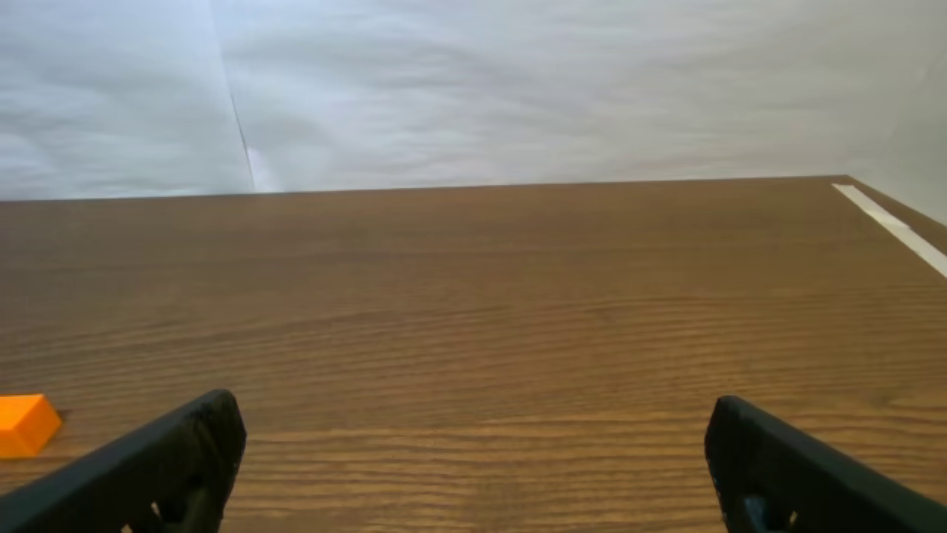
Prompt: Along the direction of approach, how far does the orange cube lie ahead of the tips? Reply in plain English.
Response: 4.1 in more.

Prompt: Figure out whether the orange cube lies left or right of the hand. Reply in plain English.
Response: Left for the orange cube.

